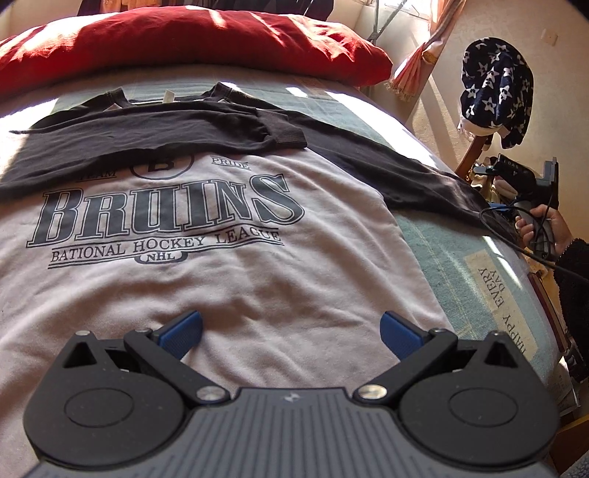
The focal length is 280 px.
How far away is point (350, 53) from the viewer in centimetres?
62.8

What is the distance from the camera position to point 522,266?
1.131 feet

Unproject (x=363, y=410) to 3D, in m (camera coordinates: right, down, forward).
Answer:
(0.017, 0.037, 0.053)

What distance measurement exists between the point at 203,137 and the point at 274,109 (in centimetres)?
16.8

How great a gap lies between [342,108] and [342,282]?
0.46 meters

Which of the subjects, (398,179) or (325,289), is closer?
(325,289)

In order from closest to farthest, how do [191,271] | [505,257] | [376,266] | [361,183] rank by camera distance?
[191,271] < [376,266] < [361,183] < [505,257]

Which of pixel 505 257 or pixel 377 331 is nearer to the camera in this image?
pixel 377 331

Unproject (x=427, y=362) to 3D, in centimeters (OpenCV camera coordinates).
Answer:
(4.1, 3.4, 7.0)

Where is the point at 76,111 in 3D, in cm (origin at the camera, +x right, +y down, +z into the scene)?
(-30.1, -19.4, 25.9)

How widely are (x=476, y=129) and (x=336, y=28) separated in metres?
0.57

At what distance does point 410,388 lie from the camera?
0.204 ft

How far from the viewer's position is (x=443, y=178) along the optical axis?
39.7cm

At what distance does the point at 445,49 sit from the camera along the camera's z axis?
118.7cm

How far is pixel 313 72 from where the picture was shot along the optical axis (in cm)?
62.2

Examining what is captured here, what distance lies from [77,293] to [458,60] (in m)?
1.92

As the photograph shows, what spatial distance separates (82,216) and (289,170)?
0.630ft

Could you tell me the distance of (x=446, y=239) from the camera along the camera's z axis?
293 millimetres

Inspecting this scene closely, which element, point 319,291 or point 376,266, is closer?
point 319,291

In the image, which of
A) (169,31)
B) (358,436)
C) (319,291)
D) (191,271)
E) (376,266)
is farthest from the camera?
(169,31)

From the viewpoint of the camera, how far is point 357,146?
15.07 inches

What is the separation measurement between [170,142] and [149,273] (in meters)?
0.15

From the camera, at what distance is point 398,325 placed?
0.392ft
